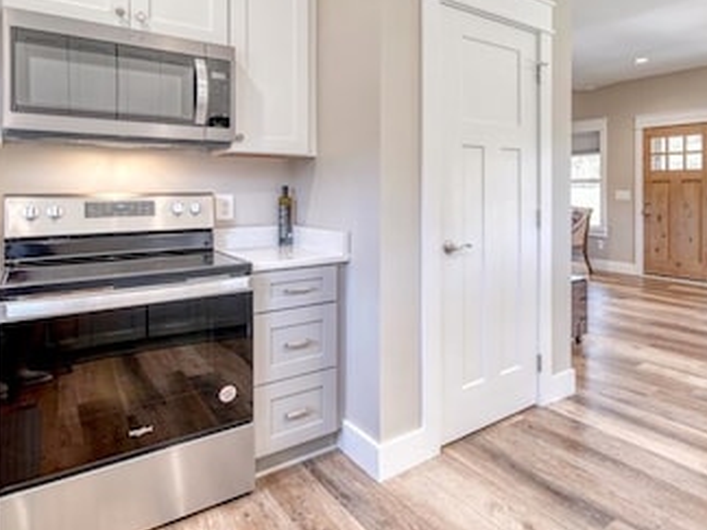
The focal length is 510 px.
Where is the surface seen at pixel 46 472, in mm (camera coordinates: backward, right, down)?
(-1862, -891, 601)

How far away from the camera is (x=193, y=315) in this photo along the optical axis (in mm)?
1962

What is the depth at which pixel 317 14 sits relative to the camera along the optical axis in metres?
2.33

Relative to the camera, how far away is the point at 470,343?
2401 millimetres

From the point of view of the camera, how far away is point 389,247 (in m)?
2.08

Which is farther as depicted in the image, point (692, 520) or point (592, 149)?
point (592, 149)

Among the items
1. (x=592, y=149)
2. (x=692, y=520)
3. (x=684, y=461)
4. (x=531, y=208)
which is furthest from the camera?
(x=592, y=149)

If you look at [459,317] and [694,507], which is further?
[459,317]

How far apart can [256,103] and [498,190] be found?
1.20m

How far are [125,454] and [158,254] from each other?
30.5 inches

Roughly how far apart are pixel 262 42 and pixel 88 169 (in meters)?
0.90

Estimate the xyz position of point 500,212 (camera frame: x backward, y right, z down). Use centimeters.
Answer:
(-241, 76, -27)

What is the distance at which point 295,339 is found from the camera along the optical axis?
2253 millimetres

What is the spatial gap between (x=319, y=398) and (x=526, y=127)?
1621 millimetres

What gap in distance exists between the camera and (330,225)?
2.39 metres

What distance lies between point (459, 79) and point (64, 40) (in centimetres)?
151

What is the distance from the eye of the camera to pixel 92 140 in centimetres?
204

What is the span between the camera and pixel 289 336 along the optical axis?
224 centimetres

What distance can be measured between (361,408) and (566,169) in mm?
1649

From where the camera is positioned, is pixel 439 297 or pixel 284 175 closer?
pixel 439 297

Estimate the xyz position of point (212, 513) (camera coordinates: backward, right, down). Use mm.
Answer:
(-2112, -462, 870)

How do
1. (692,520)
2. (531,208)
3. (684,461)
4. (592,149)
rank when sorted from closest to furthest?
1. (692,520)
2. (684,461)
3. (531,208)
4. (592,149)

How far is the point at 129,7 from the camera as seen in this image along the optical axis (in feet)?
6.63
